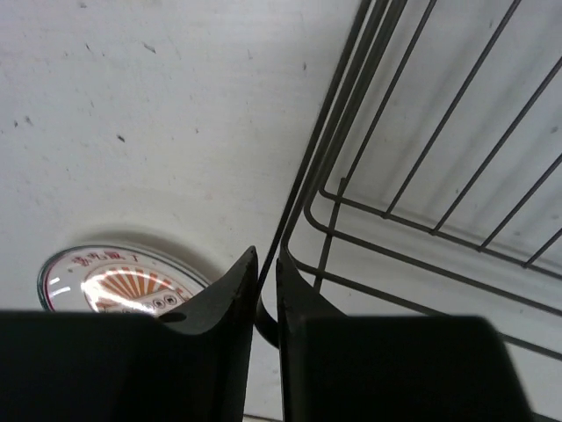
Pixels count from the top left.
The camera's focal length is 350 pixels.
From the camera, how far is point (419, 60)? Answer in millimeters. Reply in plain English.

It's roughly 171 mm from the lens.

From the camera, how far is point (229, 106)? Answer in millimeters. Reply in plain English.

It's roughly 199 mm from the lens.

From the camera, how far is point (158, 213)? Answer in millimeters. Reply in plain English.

It's roughly 253 mm from the lens.

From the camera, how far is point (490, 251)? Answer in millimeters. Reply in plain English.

It's roughly 225 mm from the lens.

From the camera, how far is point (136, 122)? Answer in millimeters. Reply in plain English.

It's roughly 214 mm from the lens.

